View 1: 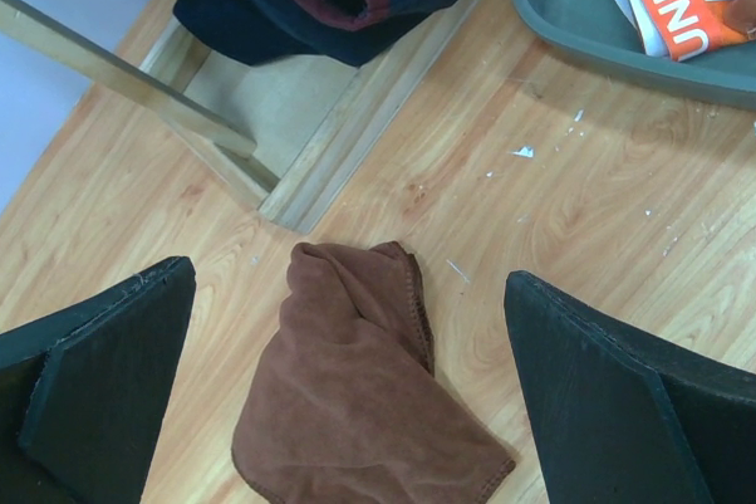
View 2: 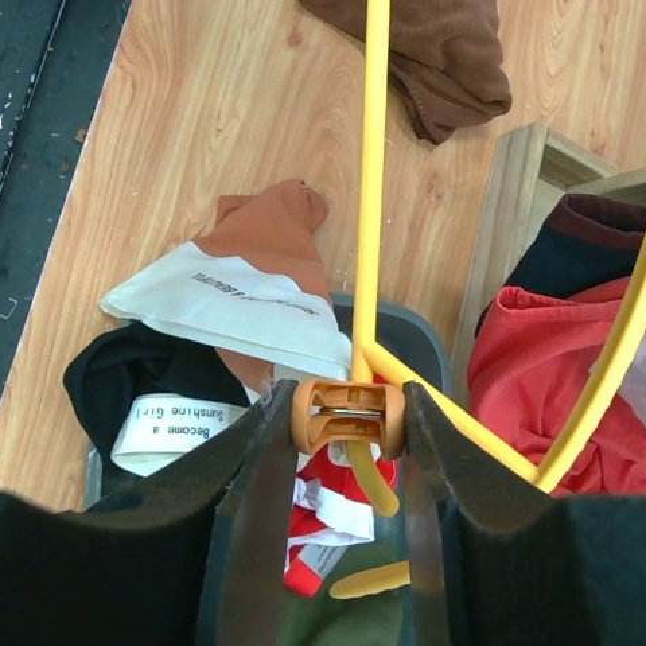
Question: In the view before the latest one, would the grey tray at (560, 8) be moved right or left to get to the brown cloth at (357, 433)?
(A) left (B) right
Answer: (A) left

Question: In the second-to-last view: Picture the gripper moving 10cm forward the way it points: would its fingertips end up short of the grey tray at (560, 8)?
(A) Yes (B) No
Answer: (A) Yes

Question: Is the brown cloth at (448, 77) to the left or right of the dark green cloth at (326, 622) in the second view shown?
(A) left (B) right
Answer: (B) right

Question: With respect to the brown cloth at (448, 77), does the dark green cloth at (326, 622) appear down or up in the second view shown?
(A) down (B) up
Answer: (A) down

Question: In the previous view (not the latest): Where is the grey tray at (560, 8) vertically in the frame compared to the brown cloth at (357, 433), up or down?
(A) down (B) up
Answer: (B) up

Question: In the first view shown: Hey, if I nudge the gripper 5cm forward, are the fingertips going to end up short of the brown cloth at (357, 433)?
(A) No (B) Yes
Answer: (A) No

